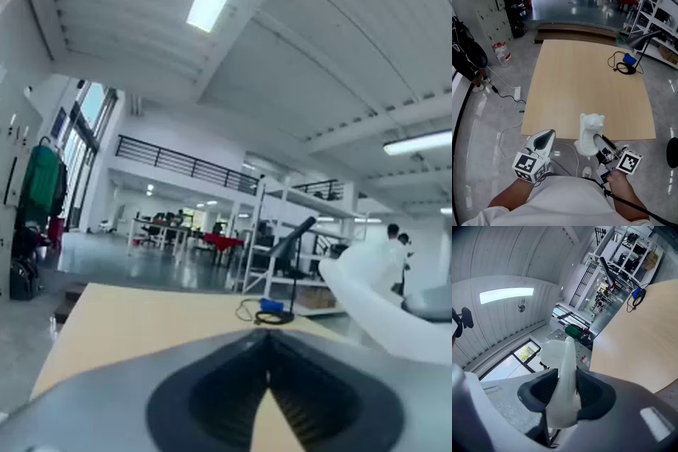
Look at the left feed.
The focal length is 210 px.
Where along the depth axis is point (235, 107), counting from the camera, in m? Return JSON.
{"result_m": 2.203}

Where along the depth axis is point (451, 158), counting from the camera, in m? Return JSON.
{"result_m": 1.643}

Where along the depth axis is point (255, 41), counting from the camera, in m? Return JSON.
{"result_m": 1.266}

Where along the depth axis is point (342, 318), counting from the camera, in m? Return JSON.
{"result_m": 2.415}

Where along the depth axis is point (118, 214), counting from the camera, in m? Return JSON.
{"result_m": 5.524}

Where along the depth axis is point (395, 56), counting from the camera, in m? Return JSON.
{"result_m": 0.927}

